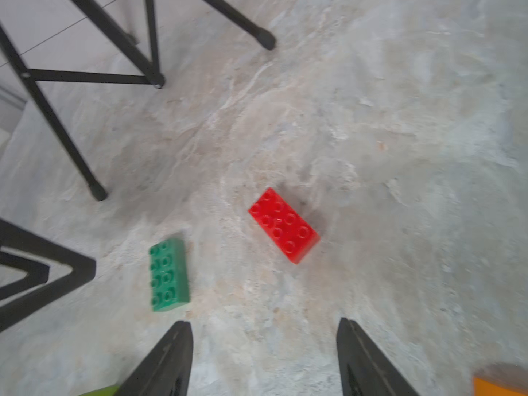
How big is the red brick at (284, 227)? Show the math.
True span: about 6.5 cm
Edge pixels: (257, 200), (308, 251)
Apparent span = sqrt((308 - 257)^2 + (251 - 200)^2) = 72 px
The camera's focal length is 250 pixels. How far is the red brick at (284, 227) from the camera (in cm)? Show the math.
Depth = focal length * true span / apparent span = 250 * 6.5 / 72 = 22.6 cm
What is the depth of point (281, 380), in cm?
19.7
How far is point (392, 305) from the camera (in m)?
0.185
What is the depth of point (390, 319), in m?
0.182
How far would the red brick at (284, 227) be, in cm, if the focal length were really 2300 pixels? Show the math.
Depth = focal length * true span / apparent span = 2300 * 6.5 / 72 = 207.6 cm
